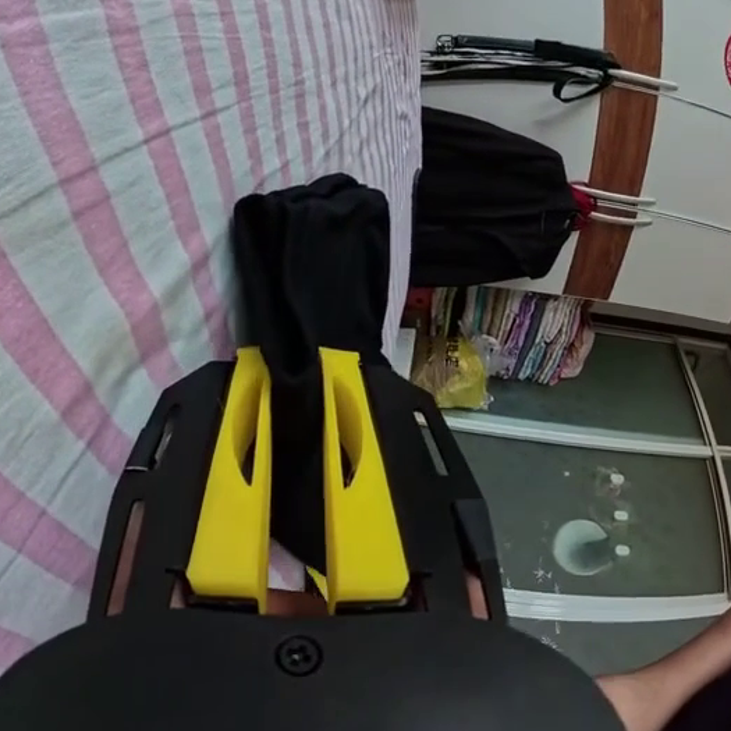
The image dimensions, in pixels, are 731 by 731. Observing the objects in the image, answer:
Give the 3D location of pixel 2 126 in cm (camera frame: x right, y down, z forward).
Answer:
(-8.2, -5.7, 5.4)

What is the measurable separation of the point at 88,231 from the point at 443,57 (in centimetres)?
158.7

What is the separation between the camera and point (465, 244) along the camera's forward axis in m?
1.584

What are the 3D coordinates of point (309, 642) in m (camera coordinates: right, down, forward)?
(-0.006, 0.041, 0.050)

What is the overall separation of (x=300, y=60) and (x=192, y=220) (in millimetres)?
167

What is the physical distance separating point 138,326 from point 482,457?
2265 millimetres

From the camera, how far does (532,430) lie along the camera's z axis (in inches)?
88.37

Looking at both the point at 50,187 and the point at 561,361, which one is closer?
the point at 50,187

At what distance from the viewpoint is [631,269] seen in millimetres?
1673

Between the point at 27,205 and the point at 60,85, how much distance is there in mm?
36

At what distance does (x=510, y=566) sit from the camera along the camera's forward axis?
1.796m

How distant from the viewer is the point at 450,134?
128.3 cm

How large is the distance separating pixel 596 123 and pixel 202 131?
171.8cm

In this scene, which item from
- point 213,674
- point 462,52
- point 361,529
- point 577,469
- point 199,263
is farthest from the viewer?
point 577,469

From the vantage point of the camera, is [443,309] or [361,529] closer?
[361,529]

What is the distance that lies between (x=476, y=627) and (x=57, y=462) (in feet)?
0.368

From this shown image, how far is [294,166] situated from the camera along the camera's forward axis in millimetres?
238

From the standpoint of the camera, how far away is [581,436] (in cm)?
219.5

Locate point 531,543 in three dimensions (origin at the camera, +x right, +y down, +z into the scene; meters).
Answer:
(0.893, 0.913, 1.878)

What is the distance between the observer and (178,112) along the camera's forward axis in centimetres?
11.8

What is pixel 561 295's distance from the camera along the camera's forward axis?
1971mm

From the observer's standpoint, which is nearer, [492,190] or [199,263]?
[199,263]

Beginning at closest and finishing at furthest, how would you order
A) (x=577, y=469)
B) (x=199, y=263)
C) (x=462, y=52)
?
(x=199, y=263) → (x=462, y=52) → (x=577, y=469)
